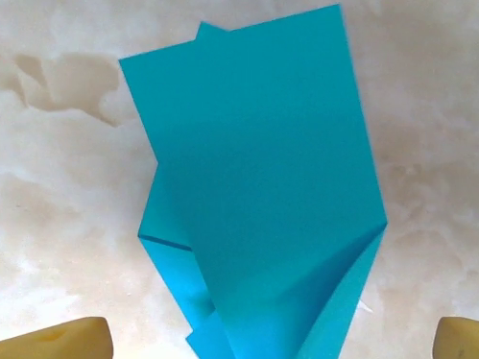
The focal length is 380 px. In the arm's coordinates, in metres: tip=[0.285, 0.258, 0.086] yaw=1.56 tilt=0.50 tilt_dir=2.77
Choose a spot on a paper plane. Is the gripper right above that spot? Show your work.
Paper plane: at (272, 220)
Going straight down, the gripper lands at: (249, 292)
Error right in the image ≈ 0.009 m
Error up in the image ≈ 0.026 m
Image right, in the arm's axes = (cos(yaw), sin(yaw)) = (cos(1.56), sin(1.56)) = (0.011, 1.000)
Image up, in the arm's axes = (-sin(yaw), cos(yaw)) = (-1.000, 0.011)
Move = error right * image right + error up * image up = 0.009 * (0.011, 1.000) + 0.026 * (-1.000, 0.011) = (-0.026, 0.009) m
Goal = tip + move = (0.285, 0.258) + (-0.026, 0.009) = (0.259, 0.267) m
Distance to move = sqrt((-0.026)^2 + 0.009^2) = 0.028 m
Lined up (within 0.02 m)? 0.028 >= 0.02, so no
